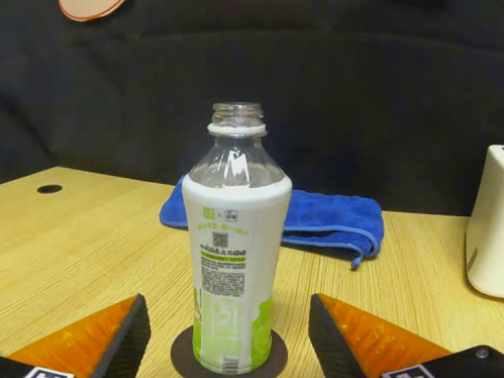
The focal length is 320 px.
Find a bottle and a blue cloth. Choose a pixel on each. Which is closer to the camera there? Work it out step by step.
Bottle: pixel (237, 188), depth ≈ 14.4 cm
Blue cloth: pixel (331, 221), depth ≈ 36.8 cm
Compare the depths: 14.4 < 36.8
Answer: bottle
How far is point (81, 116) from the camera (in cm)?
61.4
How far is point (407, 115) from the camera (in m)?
0.378
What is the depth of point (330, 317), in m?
0.116
